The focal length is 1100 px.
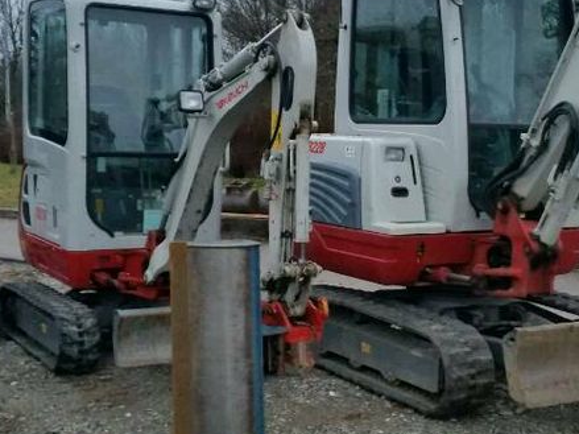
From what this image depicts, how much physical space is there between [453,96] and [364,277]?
1.32 metres

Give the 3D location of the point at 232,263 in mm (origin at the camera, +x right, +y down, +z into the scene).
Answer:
(-268, 218, 5220)

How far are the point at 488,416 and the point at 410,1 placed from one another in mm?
2692

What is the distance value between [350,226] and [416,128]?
77cm

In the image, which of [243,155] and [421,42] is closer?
[421,42]

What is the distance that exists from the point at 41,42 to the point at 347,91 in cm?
241

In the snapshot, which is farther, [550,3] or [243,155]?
[243,155]

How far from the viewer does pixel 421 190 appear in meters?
7.05

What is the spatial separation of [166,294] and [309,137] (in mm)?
2409

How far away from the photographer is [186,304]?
5337 millimetres

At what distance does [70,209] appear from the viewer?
780 cm

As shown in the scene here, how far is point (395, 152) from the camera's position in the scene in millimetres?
7029

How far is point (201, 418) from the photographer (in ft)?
17.4

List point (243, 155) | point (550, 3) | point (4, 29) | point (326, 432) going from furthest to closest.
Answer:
point (4, 29) > point (243, 155) > point (550, 3) > point (326, 432)

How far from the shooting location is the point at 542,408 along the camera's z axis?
21.8 feet

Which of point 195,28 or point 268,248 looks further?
point 195,28

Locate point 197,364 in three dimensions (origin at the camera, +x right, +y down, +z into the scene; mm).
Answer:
(-441, 707, 5307)

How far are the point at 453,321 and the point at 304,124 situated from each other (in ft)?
5.19

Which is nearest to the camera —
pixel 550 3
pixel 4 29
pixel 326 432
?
pixel 326 432

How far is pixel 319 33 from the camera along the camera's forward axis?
18.5 m

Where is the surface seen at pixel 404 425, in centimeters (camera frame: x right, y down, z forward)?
(66, 119, 628)

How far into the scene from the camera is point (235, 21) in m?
20.0

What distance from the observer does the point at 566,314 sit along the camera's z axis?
26.2 feet
